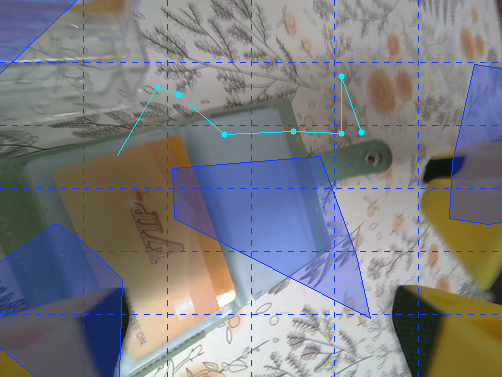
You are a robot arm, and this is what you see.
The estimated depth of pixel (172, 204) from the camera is 0.14 m.
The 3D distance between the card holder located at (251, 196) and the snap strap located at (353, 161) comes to 0.10 m.
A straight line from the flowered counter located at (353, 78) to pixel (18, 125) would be 0.22 m long.
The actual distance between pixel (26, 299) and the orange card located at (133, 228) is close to 0.05 m.
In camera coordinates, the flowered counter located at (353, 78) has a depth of 0.24 m.
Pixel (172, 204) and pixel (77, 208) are 0.04 m apart.
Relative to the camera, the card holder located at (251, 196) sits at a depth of 0.17 m.
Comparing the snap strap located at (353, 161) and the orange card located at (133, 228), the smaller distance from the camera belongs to the orange card.
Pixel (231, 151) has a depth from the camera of 0.16 m.
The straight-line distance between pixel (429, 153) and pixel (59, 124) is 0.31 m.
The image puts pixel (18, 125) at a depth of 0.12 m.
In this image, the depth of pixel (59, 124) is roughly 0.13 m.
